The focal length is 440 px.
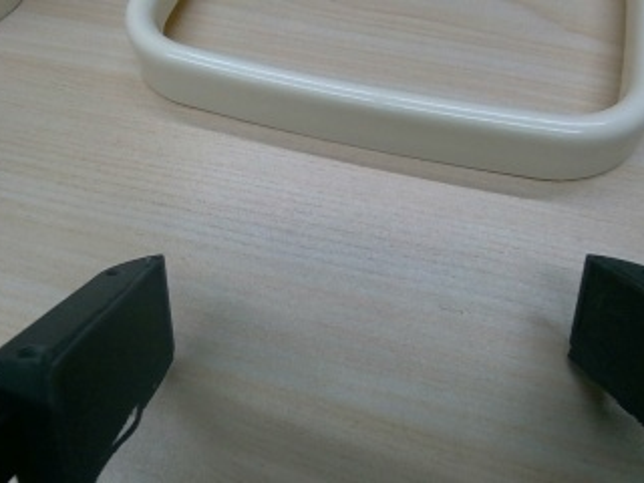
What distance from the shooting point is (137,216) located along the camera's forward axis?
0.394ft

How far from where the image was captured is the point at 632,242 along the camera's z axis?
0.108m

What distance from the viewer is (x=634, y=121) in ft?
0.346

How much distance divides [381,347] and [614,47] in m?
0.127

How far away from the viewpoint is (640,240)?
4.27 inches

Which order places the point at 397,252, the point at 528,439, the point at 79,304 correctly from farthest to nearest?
the point at 397,252, the point at 528,439, the point at 79,304

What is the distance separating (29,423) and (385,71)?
128mm

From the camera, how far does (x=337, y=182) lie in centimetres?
12.2

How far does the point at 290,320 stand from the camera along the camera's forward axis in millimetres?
104

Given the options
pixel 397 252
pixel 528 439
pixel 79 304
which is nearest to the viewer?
pixel 79 304

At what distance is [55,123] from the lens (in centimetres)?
13.8

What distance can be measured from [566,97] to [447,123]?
0.162ft

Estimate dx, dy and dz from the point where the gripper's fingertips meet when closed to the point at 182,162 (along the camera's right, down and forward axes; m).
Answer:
(-0.052, -0.029, 0.016)

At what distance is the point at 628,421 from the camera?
3.54 inches

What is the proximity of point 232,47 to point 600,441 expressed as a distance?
152 millimetres

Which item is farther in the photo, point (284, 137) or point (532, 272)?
point (284, 137)

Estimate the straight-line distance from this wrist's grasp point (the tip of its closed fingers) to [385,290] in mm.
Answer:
9

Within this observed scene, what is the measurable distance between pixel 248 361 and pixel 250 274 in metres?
0.022

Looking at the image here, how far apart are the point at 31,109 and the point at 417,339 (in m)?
0.138

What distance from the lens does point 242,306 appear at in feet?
0.350

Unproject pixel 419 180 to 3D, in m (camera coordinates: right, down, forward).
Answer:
(0.027, -0.017, 0.120)

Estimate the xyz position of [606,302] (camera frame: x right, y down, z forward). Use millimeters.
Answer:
(49, 11, 74)

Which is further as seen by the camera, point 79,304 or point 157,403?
point 157,403

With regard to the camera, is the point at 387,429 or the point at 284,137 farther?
the point at 284,137

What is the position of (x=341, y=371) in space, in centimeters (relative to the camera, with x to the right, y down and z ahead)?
(0.4, 2.9, 9.8)

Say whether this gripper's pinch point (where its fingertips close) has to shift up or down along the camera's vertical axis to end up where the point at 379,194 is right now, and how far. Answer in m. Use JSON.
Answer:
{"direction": "up", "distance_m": 0.019}

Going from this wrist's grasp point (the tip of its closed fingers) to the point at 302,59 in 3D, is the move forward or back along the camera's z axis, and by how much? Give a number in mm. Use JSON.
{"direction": "forward", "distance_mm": 32}
